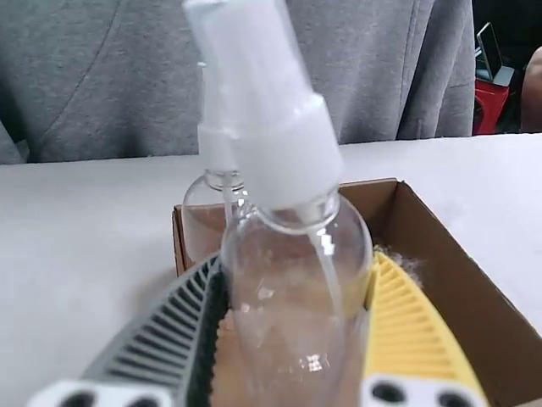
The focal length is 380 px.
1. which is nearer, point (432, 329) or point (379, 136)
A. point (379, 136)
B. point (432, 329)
B
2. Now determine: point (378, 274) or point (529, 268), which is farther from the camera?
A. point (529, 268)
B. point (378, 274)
A
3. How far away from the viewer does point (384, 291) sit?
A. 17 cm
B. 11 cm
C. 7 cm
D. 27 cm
B
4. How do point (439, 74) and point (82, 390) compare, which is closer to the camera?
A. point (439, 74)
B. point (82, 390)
B
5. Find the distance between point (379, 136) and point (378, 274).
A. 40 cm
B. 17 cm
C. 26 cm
A
